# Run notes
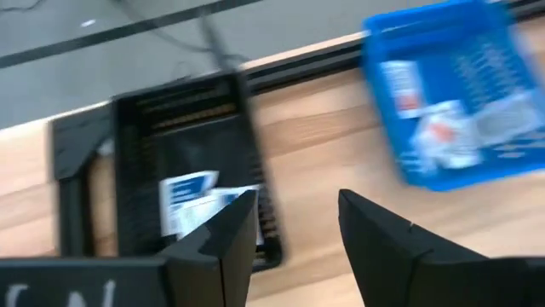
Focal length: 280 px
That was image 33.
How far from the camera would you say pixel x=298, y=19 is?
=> approx. 52.3 inches
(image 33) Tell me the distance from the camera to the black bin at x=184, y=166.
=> approx. 9.9 inches
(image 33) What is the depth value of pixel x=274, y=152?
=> approx. 10.1 inches
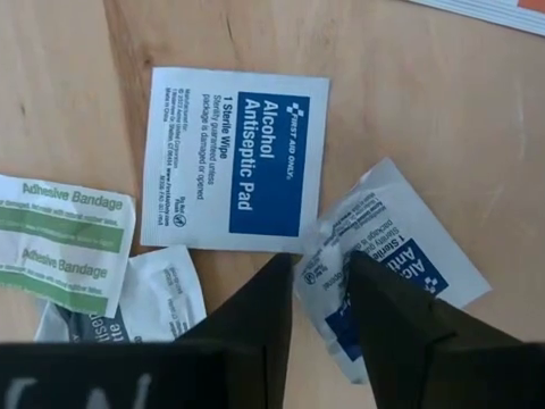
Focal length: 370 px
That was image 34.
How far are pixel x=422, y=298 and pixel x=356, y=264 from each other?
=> approx. 1.0 inches
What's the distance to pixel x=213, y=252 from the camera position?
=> approx. 4.3 inches
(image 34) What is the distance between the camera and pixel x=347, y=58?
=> approx. 3.9 inches
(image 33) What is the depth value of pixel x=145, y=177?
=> approx. 9.3 inches
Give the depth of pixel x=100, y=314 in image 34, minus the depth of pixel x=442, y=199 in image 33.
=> -4.9 inches
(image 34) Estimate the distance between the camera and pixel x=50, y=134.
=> approx. 4.2 inches
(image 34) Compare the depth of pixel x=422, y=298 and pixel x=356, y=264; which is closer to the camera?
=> pixel x=422, y=298
